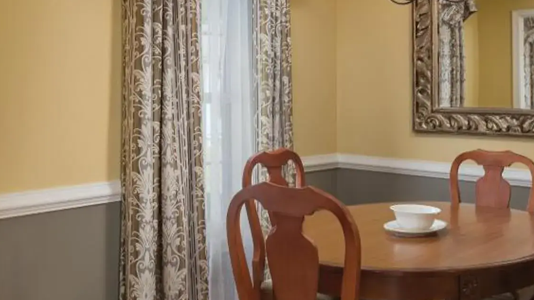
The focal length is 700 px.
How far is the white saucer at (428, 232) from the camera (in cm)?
267.6
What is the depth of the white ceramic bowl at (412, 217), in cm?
262.5
